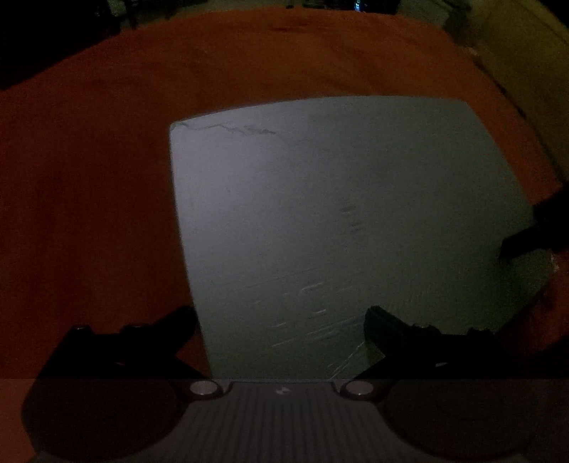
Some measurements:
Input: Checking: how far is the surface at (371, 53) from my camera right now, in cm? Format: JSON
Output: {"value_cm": 42.7}
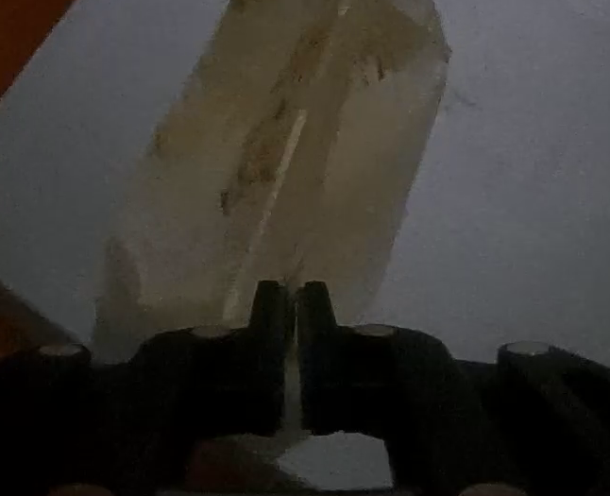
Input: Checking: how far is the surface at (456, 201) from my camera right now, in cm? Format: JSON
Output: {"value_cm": 23.8}
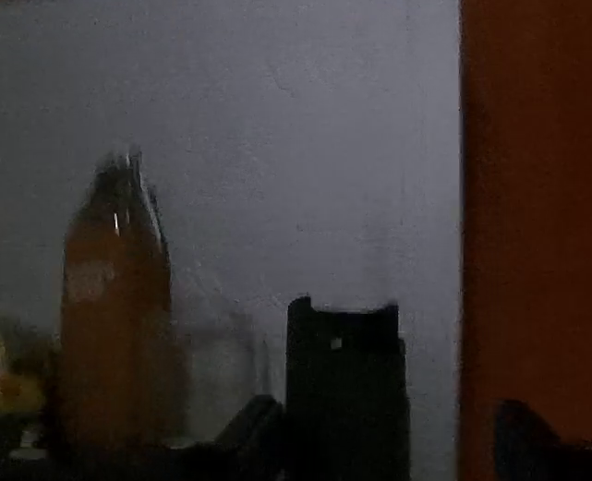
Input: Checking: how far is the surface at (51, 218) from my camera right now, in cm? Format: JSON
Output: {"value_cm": 21.1}
